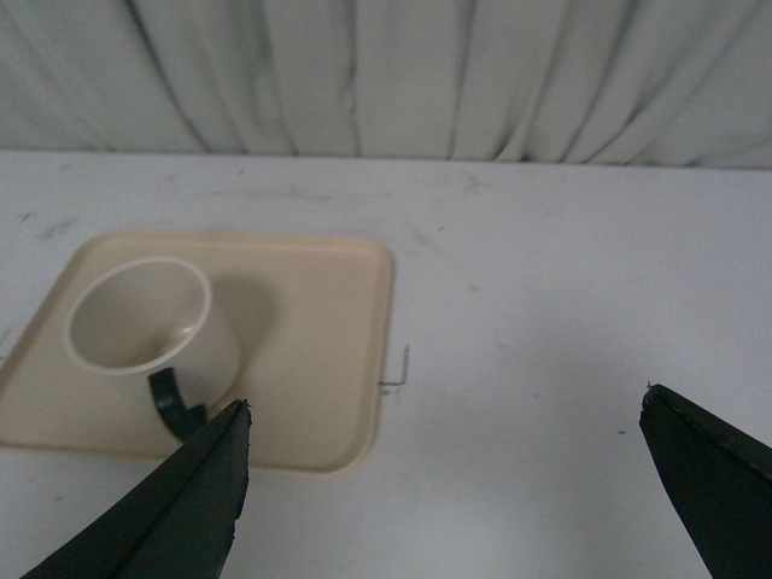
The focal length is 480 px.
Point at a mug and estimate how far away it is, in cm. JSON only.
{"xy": [158, 332], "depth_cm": 39.8}
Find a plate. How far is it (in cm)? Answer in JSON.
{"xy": [327, 350], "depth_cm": 39.4}
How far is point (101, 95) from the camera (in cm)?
48.2
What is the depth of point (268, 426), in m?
0.355
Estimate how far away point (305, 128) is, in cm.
50.1
